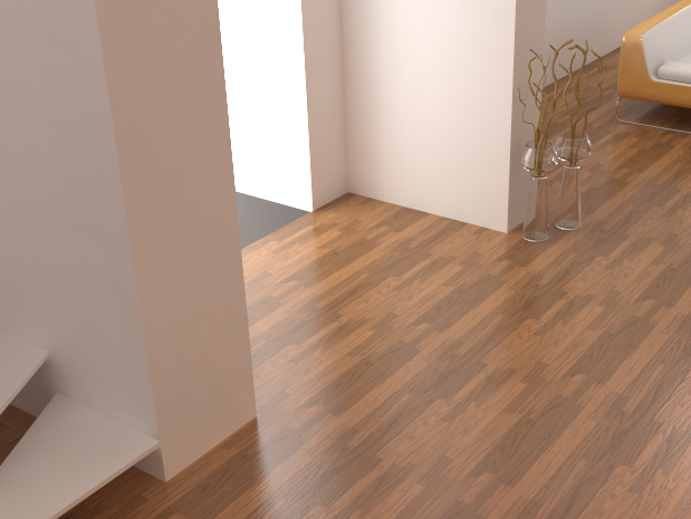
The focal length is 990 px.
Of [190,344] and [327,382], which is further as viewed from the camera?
[327,382]

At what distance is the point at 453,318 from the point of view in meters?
4.70

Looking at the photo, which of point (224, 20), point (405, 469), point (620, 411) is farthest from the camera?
point (224, 20)

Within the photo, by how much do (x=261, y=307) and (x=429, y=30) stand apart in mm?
1773

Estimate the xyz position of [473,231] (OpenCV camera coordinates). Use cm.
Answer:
(73, -16, 557)

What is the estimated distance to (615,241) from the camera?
5.39 metres

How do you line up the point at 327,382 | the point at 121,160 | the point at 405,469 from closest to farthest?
the point at 121,160
the point at 405,469
the point at 327,382

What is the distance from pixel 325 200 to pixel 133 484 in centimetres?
266

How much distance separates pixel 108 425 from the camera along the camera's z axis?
373cm

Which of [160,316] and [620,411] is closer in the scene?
[160,316]

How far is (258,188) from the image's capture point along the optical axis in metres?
6.12

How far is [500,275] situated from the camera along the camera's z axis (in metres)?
5.08

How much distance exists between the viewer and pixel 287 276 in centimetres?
516

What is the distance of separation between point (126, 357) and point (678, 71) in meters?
4.83

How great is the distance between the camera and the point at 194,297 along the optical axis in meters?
3.58

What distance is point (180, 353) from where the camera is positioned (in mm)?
3596

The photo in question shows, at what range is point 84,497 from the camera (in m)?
3.39

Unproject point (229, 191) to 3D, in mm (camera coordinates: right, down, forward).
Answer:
(-415, -245, 3593)

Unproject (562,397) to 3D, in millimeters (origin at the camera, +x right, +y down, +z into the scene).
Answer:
(901, 576, 4073)

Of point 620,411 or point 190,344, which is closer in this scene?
point 190,344

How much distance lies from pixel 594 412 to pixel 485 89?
203 cm

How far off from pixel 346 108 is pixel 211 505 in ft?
9.75

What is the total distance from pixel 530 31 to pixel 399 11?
743 millimetres
